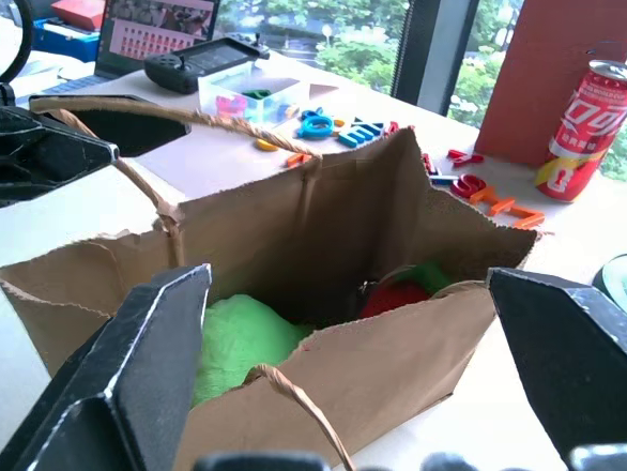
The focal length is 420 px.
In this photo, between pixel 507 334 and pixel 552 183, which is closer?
pixel 507 334

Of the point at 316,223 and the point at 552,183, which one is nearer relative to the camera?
the point at 316,223

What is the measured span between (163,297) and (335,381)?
114 mm

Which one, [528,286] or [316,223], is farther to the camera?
[316,223]

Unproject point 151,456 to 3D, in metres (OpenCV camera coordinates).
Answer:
(-0.025, 0.035, 0.066)

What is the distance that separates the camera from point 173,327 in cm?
7.9

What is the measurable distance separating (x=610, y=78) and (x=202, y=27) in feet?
2.694

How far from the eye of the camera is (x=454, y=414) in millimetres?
262

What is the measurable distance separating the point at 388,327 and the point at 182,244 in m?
0.112

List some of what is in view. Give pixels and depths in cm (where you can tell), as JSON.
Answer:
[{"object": "bag", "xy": [333, 253]}, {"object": "red toy", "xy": [393, 297], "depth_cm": 25.5}, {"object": "green toy", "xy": [242, 337], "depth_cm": 22.5}]

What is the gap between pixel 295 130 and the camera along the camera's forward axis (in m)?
0.606

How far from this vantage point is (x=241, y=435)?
0.172 m

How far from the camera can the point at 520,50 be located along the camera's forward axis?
0.479 m

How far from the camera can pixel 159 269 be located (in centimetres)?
20.7

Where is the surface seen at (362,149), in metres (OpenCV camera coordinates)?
(0.030, -0.052, 0.254)

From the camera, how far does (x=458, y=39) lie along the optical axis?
109.9cm

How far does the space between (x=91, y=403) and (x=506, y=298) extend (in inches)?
3.30

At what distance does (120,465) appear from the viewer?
0.203ft
